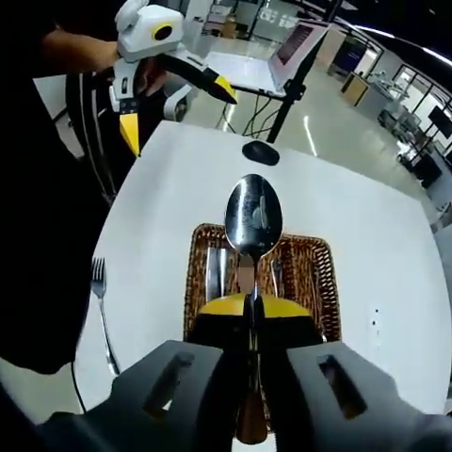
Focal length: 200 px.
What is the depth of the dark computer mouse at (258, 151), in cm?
54.6
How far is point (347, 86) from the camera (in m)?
4.157
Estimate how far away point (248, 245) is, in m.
0.134
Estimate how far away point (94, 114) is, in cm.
36.0
